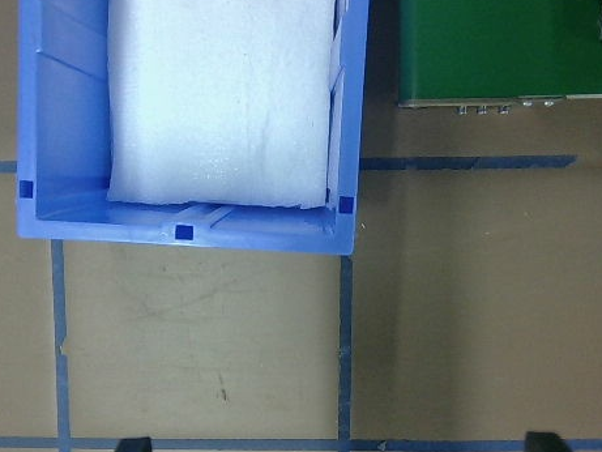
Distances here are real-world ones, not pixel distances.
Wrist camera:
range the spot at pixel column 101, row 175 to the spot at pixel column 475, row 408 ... 363 mm
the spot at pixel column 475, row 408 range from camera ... 522 mm
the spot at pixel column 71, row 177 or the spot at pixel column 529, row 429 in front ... the spot at pixel column 71, row 177
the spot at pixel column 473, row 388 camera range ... 520 mm
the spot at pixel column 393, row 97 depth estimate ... 480 mm
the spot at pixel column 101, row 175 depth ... 461 mm
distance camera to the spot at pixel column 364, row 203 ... 496 mm
